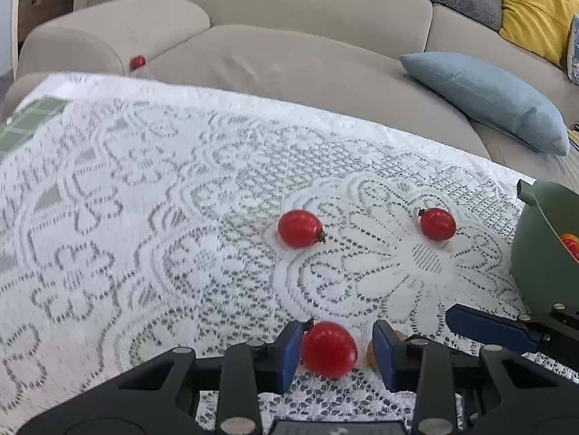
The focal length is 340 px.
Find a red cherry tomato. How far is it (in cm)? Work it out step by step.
Pixel: (328, 349)
Edge pixels: (323, 378), (335, 322)
Apparent span = sqrt((335 - 323)^2 + (378 - 322)^2) = 57 px
Real span ≈ 3.2 cm
Distance from the camera = focal length * real span / apparent span = 340 * 3.2 / 57 = 19.1 cm
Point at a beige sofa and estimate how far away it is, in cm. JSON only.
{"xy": [290, 60], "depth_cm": 59.2}
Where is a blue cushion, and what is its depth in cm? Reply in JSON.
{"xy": [485, 96], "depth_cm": 65.8}
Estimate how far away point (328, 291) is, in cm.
23.2
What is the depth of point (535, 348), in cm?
14.9
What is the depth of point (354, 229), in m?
0.289
